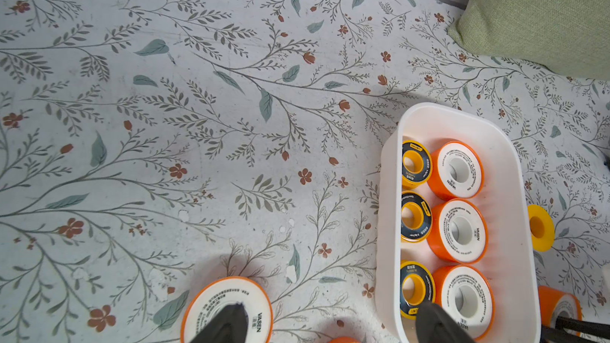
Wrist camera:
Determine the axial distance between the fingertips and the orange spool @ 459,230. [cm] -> About 18.7 cm.
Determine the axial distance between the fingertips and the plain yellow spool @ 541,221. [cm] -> About 21.1 cm.
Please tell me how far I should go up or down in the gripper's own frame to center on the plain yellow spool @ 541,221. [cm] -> Shift 11.6 cm down.
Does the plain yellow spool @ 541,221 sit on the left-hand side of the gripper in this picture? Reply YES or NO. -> NO.
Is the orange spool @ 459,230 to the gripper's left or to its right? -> My answer: right.
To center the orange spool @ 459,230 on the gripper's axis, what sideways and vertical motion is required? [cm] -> Move 15.0 cm right and 11.1 cm down.
